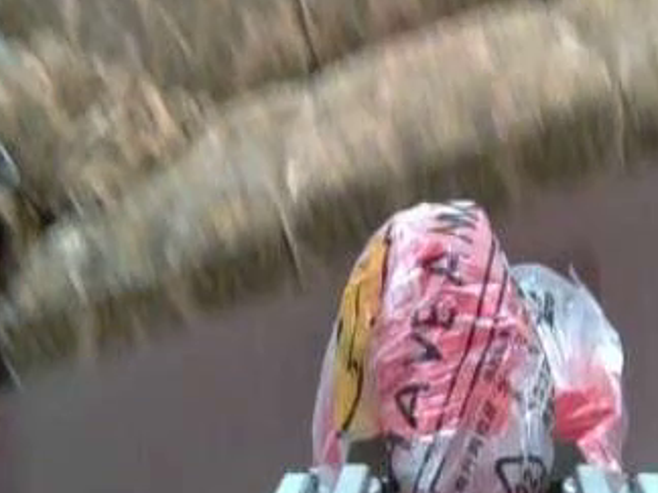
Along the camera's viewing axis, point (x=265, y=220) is 1.11 meters out.
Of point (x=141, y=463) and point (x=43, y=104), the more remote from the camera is point (x=43, y=104).
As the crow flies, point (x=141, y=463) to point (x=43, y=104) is 0.90 meters.
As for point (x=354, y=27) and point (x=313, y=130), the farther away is point (x=354, y=27).
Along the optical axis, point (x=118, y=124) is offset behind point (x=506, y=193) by 0.37 meters.
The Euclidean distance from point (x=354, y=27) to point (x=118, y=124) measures 0.55 meters.
